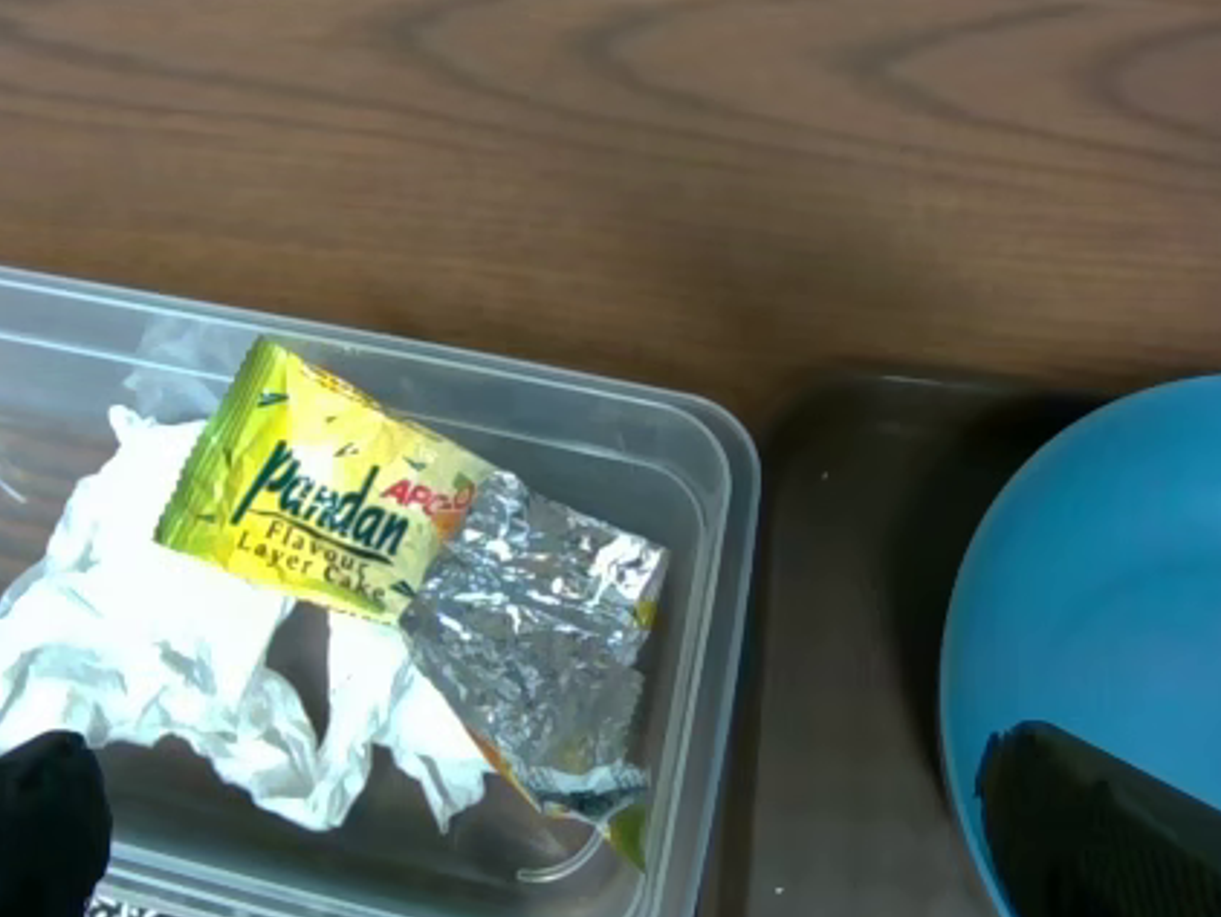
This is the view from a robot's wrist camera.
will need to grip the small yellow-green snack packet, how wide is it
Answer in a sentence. Edge to edge, the small yellow-green snack packet spans 0.064 m.
